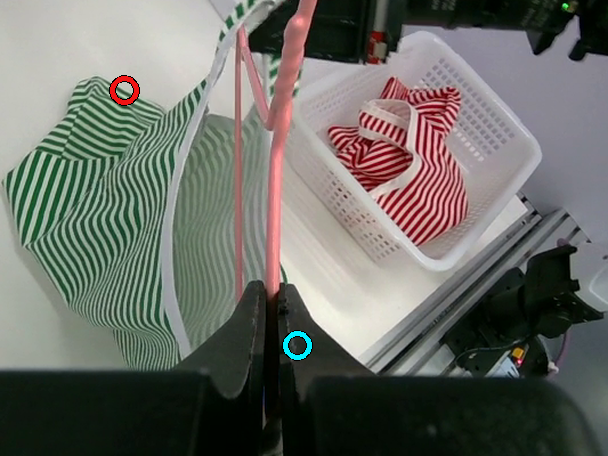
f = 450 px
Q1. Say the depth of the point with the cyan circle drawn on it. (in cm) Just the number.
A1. 8.8

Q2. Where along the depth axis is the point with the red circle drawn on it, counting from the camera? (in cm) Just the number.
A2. 53.8

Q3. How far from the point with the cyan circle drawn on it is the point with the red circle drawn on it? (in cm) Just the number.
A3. 53.7

